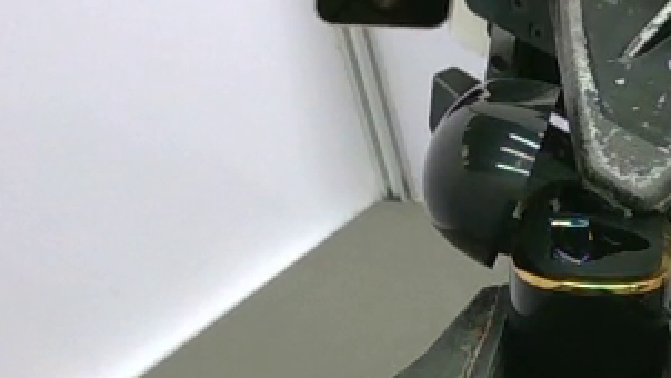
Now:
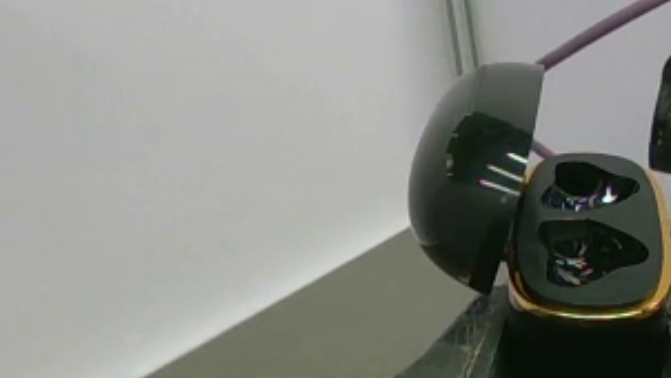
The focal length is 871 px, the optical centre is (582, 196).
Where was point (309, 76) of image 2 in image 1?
[190, 96]
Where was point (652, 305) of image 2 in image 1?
moved
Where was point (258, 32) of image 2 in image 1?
[126, 54]
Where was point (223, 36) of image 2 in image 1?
[85, 63]
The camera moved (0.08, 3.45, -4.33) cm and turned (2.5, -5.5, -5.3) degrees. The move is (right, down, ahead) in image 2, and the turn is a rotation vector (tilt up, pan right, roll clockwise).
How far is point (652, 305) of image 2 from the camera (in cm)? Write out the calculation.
Same point in image 1: it moved, so can't triangulate
Depth by eye ≈ 11.7 cm
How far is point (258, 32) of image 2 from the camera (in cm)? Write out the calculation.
Same point in image 1: (126, 54)
Lens distortion: small
Corrected for the turn = (126, 54) rotated by (-2.5, 5.5, 5.3) degrees = (243, 62)
Parallax in y = 62 - 32 = 30 px
Pixels from centre = 62 - 196 = -134 px
Depth = (focal length · move down - pixels from centre · move ahead) / parallax = (871 · 3.45 - (-134) · (-4.33)) / 30 = (3004.95 - 580.22) / 30 = 2424.73 / 30 = 80.8 cm
